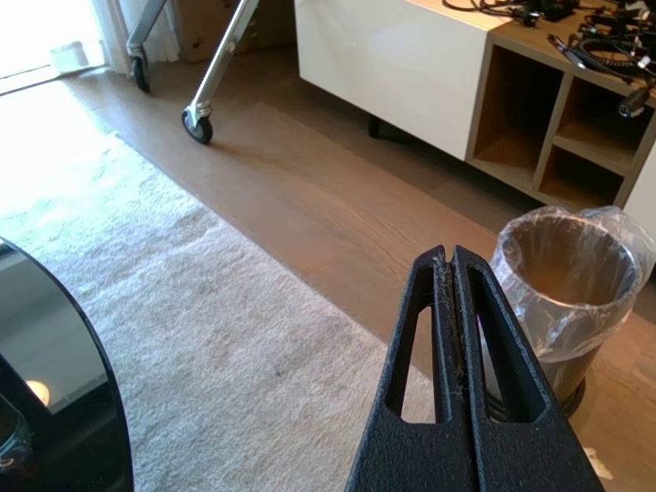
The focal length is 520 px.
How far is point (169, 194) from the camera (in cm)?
126.6
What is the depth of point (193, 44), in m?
1.794
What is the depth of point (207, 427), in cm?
86.0
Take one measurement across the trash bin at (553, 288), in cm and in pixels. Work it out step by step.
Actual size ≈ 19.6 cm
Endpoints: (493, 254), (620, 326)
Size in the image = √((620 - 493)² + (326 - 254)²) = 146 px
